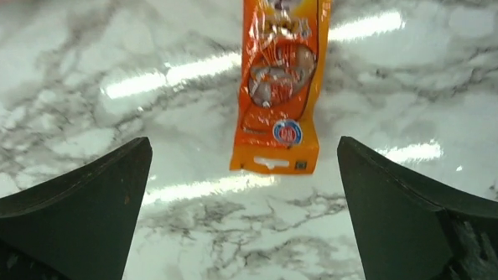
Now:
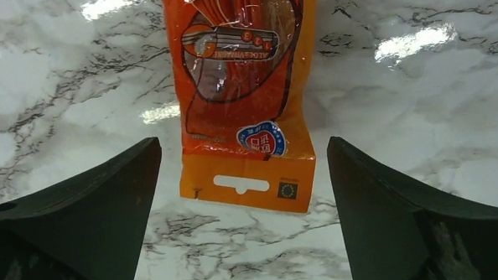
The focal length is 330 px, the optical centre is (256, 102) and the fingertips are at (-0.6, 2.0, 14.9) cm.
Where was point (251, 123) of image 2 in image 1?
[282, 121]
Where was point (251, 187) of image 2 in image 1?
[277, 164]
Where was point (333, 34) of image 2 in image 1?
[333, 79]
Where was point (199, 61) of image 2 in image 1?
[257, 84]
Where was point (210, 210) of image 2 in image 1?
[240, 199]
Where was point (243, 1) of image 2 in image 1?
[288, 52]
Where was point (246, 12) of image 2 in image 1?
[288, 57]
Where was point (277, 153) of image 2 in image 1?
[296, 142]
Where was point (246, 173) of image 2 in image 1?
[274, 155]
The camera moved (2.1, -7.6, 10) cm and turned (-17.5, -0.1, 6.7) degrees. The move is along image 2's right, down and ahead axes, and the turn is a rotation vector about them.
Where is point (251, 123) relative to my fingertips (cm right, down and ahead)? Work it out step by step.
In image 1: (282, 121)
Lens distortion: small
With the camera's turn undone = (282, 121) rotated by (17.5, 0.1, -6.7) degrees = (279, 15)
Parallax in y = 15 - 123 = -108 px
Pixels from centre = 15 - 102 = -87 px
Depth = (focal length × move down - pixels from centre × move ahead) / parallax = (330 × (-7.6) - (-87) × 10) / (-108) = (-2508 - (-870)) / (-108) = -1638 / (-108) = 15.2 cm
Right of the camera = (x - centre x) × depth / focal length = (251 - 256) × 15.2 / 330 = -0.2 cm
Down from the camera = (y - centre y) × depth / focal length = (123 - 102) × 15.2 / 330 = 1.0 cm
From the fingertips = (right, down, depth) - fingertips = (-0.2, 1.0, 15.2) - (-0.6, 2.0, 14.9) = (0.4, -1.0, 0.3) cm
If I closed now, would that point be between the fingertips? maybe
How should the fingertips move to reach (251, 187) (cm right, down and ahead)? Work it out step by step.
In image 1: (277, 164)
Lens distortion: small
With the camera's turn undone = (277, 164) rotated by (17.5, 0.1, -6.7) degrees = (279, 60)
Parallax in y = 60 - 187 = -127 px
Pixels from centre = 60 - 102 = -42 px
Depth = (focal length × move down - pixels from centre × move ahead) / parallax = (330 × (-7.6) - (-42) × 10) / (-127) = (-2508 - (-420)) / (-127) = -2088 / (-127) = 16.4 cm
Right of the camera = (x - centre x) × depth / focal length = (251 - 256) × 16.4 / 330 = -0.2 cm
Down from the camera = (y - centre y) × depth / focal length = (187 - 102) × 16.4 / 330 = 4.2 cm
From the fingertips = (right, down, depth) - fingertips = (-0.2, 4.2, 16.4) - (-0.6, 2.0, 14.9) = (0.4, 2.2, 1.5) cm
If I closed now, would that point be between the fingertips? no
